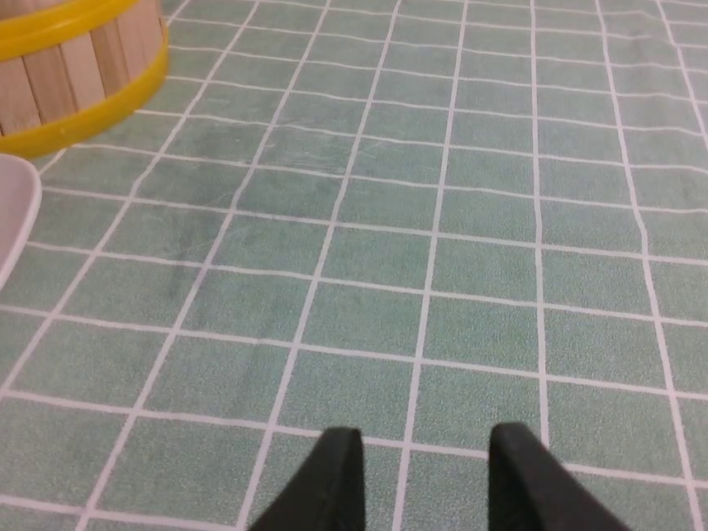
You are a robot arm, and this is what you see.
Which has the larger depth value, the spot at (500, 250) or the spot at (472, 487)?
spot at (500, 250)
How do the spot at (496, 120) and the spot at (631, 26) compare, which is closer to the camera?
spot at (496, 120)
distance from camera to the spot at (321, 325)? In cm, please. Number only.
30
Compute the depth of the spot at (460, 283) in camera coordinates. In cm, please. Number only.
32
Tell me the distance between the camera and the spot at (444, 320). In cm, please. Number only.
30
How far would I have to move to get from the spot at (460, 283) to the spot at (500, 250) in a straight line? In cm, please. Number only.
3
Q: distance between the spot at (496, 120) and the spot at (444, 320)? In cm, please. Number only.
17
How far is the spot at (321, 325) away from the spot at (472, 487)? In cm, please. Number only.
9
